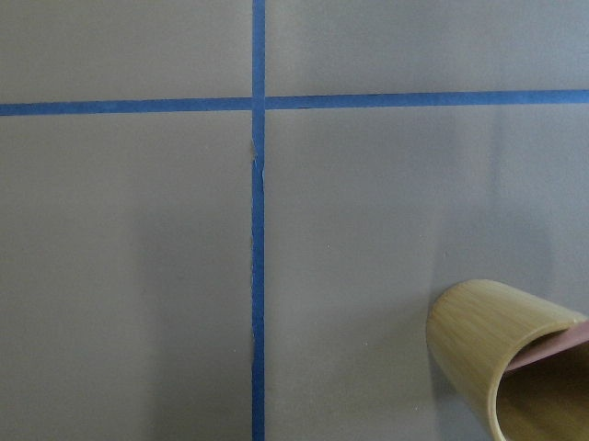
Operator: How far off is the spot at pixel (380, 96) from whoever took this picture?
Robot: 32.9 centimeters
Operator: How far off is the spot at pixel (146, 174) from whoever took this picture?
Robot: 34.1 centimeters
Operator: How far off is the spot at pixel (86, 110) from whoever took this picture?
Robot: 34.3 centimeters
Operator: How far off is the spot at pixel (226, 424) from whoever took this picture?
Robot: 33.7 centimeters
Operator: How far off is the spot at pixel (116, 163) from whoever took this picture?
Robot: 34.2 centimeters
Operator: How far off is the spot at pixel (221, 92) from whoever took this picture?
Robot: 33.7 centimeters
